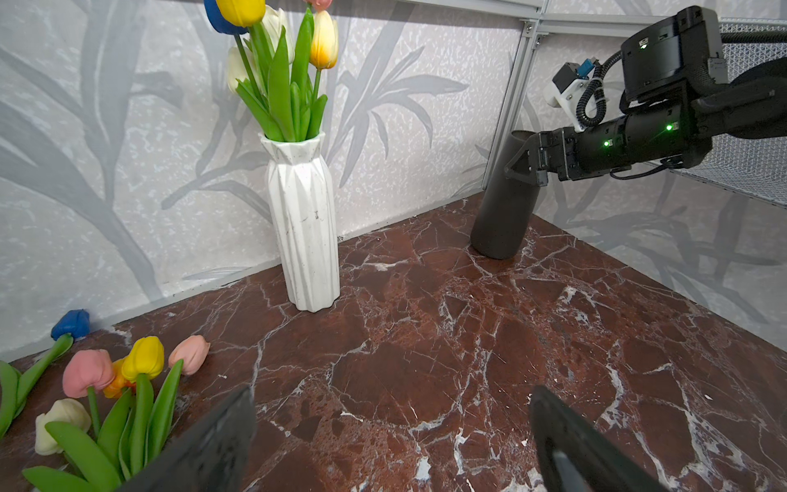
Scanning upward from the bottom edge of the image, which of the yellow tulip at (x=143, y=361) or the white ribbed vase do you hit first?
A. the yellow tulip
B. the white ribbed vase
A
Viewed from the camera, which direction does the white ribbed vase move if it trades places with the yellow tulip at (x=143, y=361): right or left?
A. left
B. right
A
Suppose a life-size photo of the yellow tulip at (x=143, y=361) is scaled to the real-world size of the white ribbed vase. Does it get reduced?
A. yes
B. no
B
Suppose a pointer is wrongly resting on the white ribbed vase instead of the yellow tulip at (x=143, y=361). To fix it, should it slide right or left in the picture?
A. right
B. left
B
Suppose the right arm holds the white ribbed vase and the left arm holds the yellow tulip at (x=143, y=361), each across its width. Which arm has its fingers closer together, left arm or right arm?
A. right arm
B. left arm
B
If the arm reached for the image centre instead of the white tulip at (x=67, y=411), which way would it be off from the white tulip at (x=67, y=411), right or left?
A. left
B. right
B
